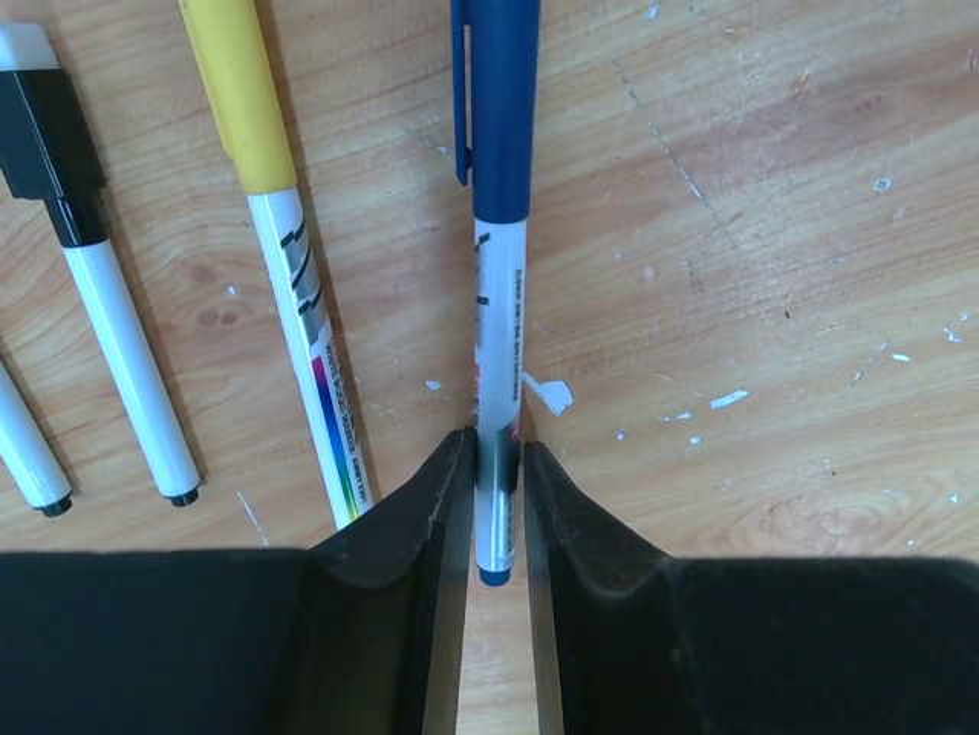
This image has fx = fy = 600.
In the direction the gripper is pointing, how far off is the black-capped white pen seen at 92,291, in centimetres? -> 1.3 cm
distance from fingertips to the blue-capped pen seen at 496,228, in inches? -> 2.6 in
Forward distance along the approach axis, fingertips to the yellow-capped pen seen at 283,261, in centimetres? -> 1.4 cm
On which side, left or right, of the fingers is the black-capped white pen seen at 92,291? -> left
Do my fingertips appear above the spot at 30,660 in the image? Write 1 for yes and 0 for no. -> 1
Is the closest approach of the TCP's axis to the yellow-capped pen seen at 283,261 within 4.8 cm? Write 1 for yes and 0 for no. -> 0
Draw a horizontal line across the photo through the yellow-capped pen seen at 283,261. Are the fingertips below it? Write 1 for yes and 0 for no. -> 1
